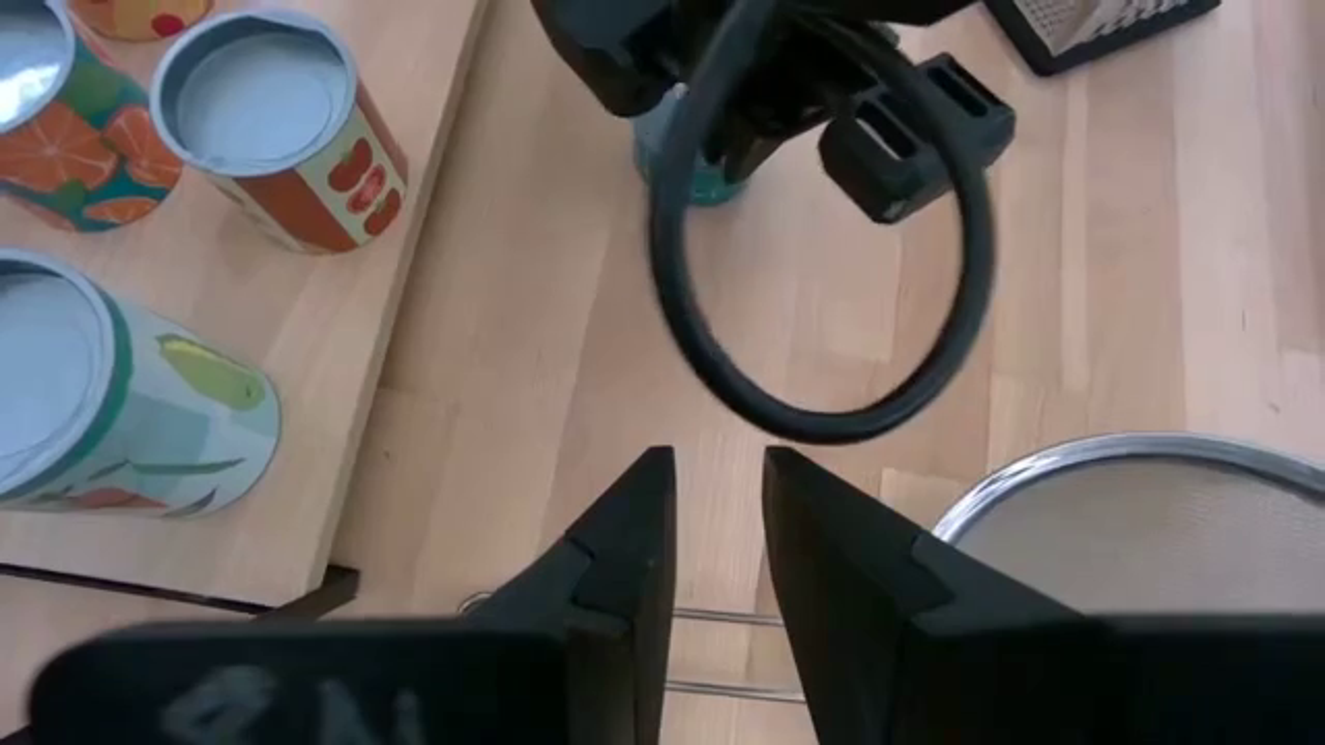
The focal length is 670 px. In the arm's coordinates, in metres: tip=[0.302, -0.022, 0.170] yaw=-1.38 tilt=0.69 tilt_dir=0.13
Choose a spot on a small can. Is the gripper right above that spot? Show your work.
Small can: at (263, 112)
Where the gripper would land: (663, 553)
Offset right in the image ≈ -0.140 m
Offset up in the image ≈ 0.136 m
Image right, in the arm's axes = (cos(yaw), sin(yaw)) = (cos(-1.38), sin(-1.38)) = (0.190, -0.982)
Image up, in the arm's axes = (-sin(yaw), cos(yaw)) = (0.982, 0.190)
Move = offset right × image right + offset up × image up = -0.140 × (0.190, -0.982) + 0.136 × (0.982, 0.190) = (0.107, 0.163) m
Target = tip + move = (0.302, -0.022) + (0.107, 0.163) = (0.409, 0.141) m
Distance to move = √(0.107² + 0.163²) = 0.195 m
Lined up (within 0.02 m)? 0.195 ≥ 0.02, so no
